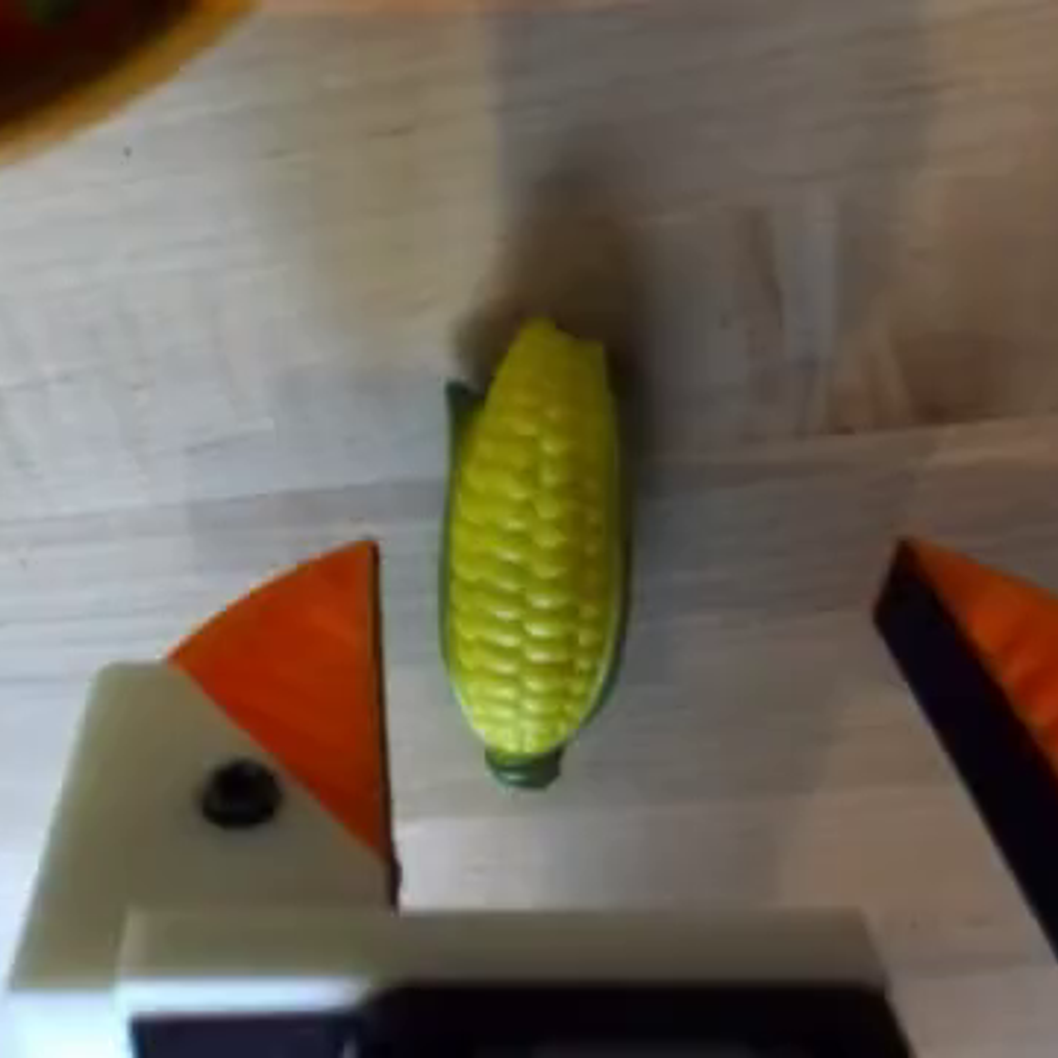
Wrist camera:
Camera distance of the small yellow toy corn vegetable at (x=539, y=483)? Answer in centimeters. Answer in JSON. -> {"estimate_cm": 18.4}
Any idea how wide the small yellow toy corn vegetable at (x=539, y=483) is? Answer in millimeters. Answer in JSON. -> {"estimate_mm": 33}
